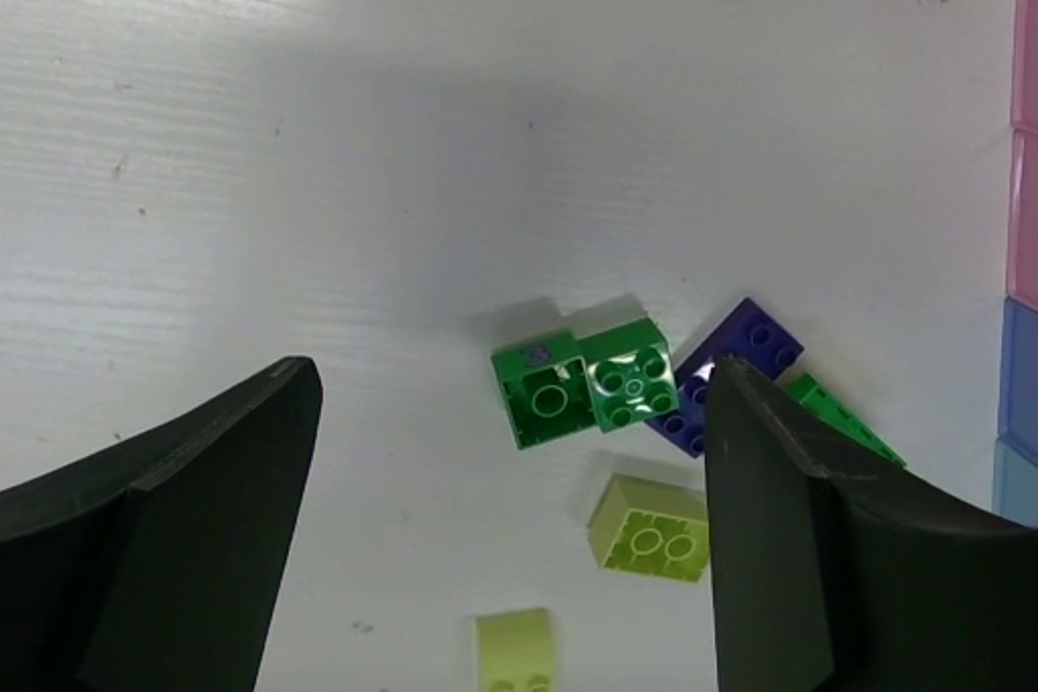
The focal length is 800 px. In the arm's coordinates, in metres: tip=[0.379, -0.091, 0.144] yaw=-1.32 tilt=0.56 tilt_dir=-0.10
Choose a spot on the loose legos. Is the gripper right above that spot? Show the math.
Loose legos: at (586, 382)
Where the gripper would land: (417, 205)
Error right in the image ~ 0.056 m
Error up in the image ~ -0.063 m
Image right, in the arm's axes = (cos(yaw), sin(yaw)) = (cos(-1.32), sin(-1.32)) = (0.248, -0.969)
Image up, in the arm's axes = (-sin(yaw), cos(yaw)) = (0.969, 0.248)
Move = error right * image right + error up * image up = 0.056 * (0.248, -0.969) + (-0.063) * (0.969, 0.248) = (-0.047, -0.070) m
Target = tip + move = (0.379, -0.091) + (-0.047, -0.070) = (0.332, -0.161) m
Length of the move = sqrt((-0.047)**2 + (-0.070)**2) = 0.084 m
Lined up (within 0.02 m)? 0.084 >= 0.02, so no
